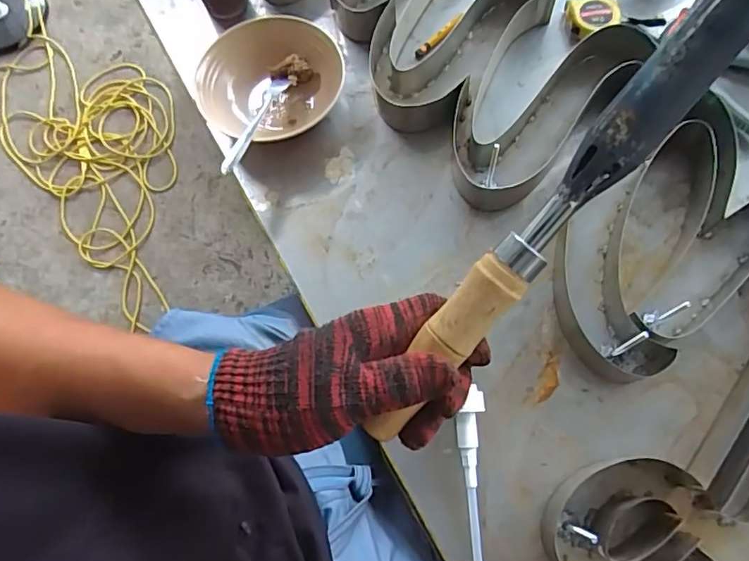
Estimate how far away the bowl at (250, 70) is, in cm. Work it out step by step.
Edges: (193, 79), (344, 79)
Actual span ~ 17.7 cm
Span in the image = 344 - 193 = 151 px
Focal length ~ 540 px
Distance from the camera = focal length * actual span / span in the image = 540 * 17.7 / 151 = 63.3 cm
